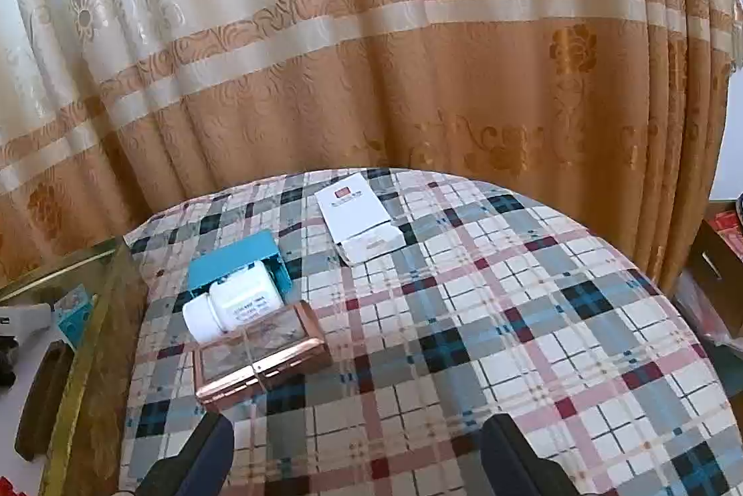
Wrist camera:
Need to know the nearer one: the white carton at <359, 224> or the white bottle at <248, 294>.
The white bottle.
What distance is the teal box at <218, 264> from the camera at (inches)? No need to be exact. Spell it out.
Ten inches.
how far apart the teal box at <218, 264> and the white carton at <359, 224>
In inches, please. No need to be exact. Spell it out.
Four inches.
